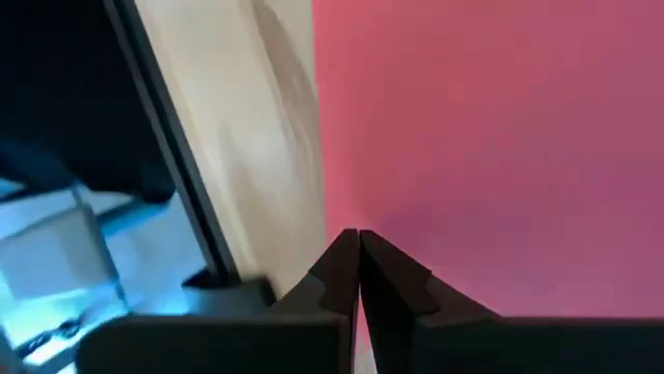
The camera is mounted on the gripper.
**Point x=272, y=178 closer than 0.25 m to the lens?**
yes

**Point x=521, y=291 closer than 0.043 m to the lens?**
no

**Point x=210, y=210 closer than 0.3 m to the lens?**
yes

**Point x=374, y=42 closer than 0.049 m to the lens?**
no

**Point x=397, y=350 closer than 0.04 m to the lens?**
no

